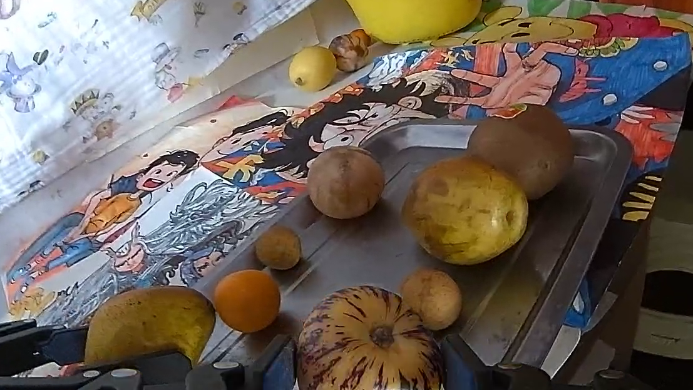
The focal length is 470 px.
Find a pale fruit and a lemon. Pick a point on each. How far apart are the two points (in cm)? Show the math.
Pale fruit: pixel (465, 210), depth ~ 20.2 cm
Lemon: pixel (312, 68), depth ~ 52.6 cm
Difference in the image plane ~ 21.3 cm
Depth difference = 52.6 - 20.2 = 32.4 cm
Straight-line distance = sqrt(difference in the image plane**2 + depth difference**2) = sqrt(21.3**2 + 32.4**2) = 38.8 cm
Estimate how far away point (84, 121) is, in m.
0.43
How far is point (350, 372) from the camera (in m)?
0.12
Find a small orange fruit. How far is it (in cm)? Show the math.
Pixel: (246, 297)
Edge pixels: (216, 311), (279, 290)
Size in the image = sqrt((279 - 216)**2 + (311 - 290)**2) = 66 px
Real size ~ 3.5 cm
Depth = focal length * real size / size in the image = 470 * 3.5 / 66 = 24.9 cm
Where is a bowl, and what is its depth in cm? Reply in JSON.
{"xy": [431, 3], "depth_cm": 52.4}
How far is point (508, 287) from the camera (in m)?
0.21
